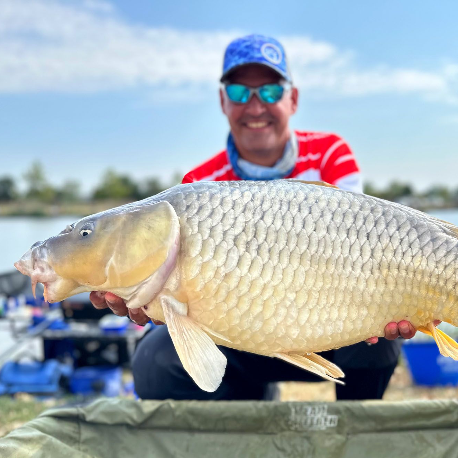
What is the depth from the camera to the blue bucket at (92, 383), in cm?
289.8
